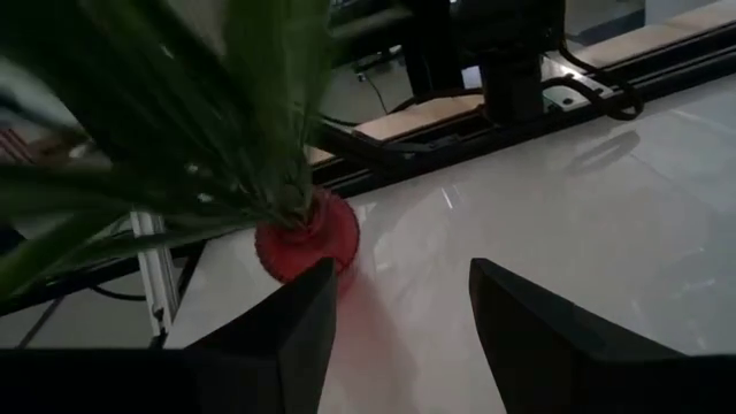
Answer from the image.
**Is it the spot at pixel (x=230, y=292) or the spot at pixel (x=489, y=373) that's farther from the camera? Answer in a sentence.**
Ranking the spot at pixel (x=230, y=292) and the spot at pixel (x=489, y=373) by depth, the farther comes out as the spot at pixel (x=230, y=292).

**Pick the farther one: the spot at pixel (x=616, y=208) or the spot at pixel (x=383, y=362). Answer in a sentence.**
When the spot at pixel (x=616, y=208) and the spot at pixel (x=383, y=362) are compared by camera distance, the farther is the spot at pixel (x=616, y=208).

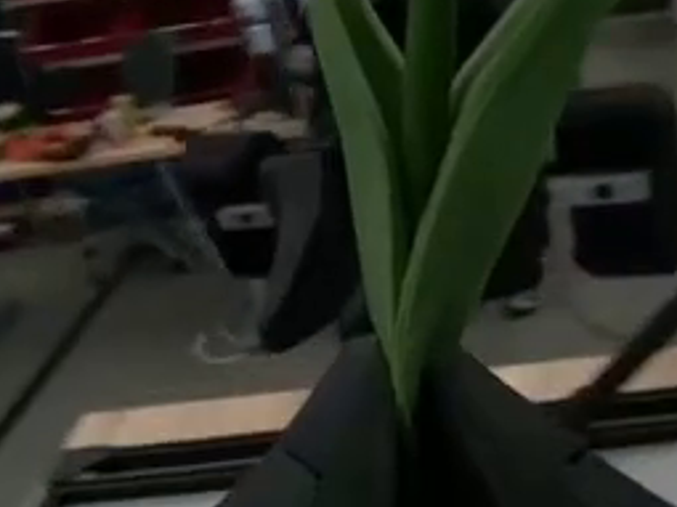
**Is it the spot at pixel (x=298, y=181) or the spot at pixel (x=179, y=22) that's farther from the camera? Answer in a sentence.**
Ranking the spot at pixel (x=298, y=181) and the spot at pixel (x=179, y=22) by depth, the farther comes out as the spot at pixel (x=179, y=22).

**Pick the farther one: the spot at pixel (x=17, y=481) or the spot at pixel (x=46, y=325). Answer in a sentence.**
When the spot at pixel (x=17, y=481) and the spot at pixel (x=46, y=325) are compared by camera distance, the farther is the spot at pixel (x=46, y=325).

